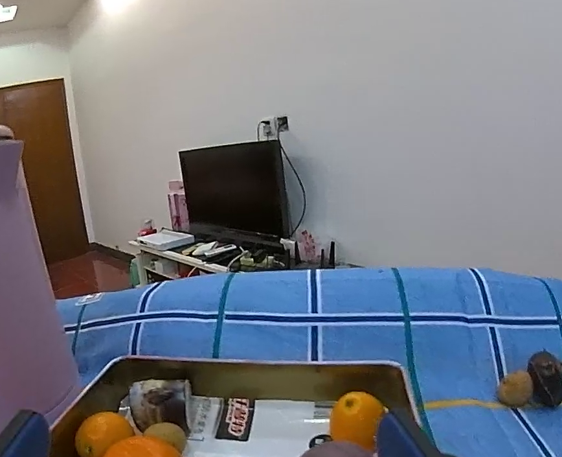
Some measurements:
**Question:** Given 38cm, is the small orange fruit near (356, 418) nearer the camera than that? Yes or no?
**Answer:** yes

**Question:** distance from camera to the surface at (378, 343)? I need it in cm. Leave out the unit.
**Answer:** 30.0

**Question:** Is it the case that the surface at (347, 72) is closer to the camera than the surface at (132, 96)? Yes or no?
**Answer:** yes

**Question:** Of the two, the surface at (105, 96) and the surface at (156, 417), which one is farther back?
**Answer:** surface at (105, 96)

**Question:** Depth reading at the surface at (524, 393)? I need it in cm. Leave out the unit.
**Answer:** 23.7

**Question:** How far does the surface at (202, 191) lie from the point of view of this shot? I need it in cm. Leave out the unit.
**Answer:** 213.9

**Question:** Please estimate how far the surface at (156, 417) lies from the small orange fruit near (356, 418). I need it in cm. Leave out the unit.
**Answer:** 12.2

